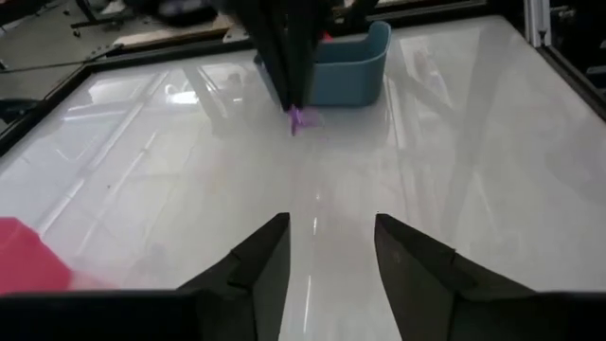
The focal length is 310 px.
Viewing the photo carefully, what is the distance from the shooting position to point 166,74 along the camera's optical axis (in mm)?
516

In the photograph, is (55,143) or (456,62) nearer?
(456,62)

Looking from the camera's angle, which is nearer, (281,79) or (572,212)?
(281,79)

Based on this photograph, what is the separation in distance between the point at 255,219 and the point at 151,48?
0.499 meters

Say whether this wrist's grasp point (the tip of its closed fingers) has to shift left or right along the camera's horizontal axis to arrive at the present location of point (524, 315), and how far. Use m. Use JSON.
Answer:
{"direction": "right", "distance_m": 0.021}

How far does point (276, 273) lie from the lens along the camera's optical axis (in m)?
0.076

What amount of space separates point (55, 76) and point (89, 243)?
3613mm

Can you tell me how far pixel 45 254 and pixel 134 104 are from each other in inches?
11.18

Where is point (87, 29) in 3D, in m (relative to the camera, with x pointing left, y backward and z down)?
(2.712, -3.771, -1.784)

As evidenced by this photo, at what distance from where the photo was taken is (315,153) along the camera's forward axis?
317mm

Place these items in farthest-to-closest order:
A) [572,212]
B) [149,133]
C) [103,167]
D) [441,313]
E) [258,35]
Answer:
[149,133]
[103,167]
[572,212]
[258,35]
[441,313]

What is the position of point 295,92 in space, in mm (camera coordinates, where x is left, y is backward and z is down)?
(6, -183, -48)

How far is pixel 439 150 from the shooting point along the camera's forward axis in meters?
0.290

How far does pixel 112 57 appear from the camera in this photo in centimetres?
58.7

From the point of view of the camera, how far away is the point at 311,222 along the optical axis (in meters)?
0.260

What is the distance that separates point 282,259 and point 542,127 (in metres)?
0.314

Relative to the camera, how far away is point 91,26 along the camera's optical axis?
3.780 m

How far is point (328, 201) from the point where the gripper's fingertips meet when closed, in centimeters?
16.3

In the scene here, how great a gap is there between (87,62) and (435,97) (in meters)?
0.624

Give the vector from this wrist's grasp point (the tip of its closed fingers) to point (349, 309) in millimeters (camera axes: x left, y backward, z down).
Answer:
(-20, -96, 72)

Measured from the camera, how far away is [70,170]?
1.229ft

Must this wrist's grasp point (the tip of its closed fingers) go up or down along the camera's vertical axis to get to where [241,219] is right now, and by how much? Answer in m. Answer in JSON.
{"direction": "down", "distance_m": 0.022}

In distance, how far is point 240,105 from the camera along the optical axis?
407 millimetres

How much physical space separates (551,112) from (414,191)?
17.2cm

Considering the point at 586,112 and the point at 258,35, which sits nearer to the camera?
the point at 258,35

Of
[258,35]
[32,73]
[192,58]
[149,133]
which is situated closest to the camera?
[258,35]

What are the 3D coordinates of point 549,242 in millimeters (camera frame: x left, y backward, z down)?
(-171, -212, 49)
